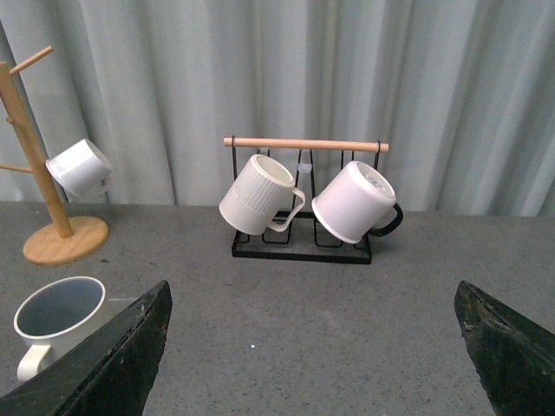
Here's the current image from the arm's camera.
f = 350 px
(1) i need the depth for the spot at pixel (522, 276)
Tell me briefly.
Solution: The depth is 52.0 cm.
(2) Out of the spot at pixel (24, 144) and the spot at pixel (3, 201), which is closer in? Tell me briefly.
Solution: I'd say the spot at pixel (24, 144).
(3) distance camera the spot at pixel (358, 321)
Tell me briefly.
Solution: Roughly 44.7 cm.
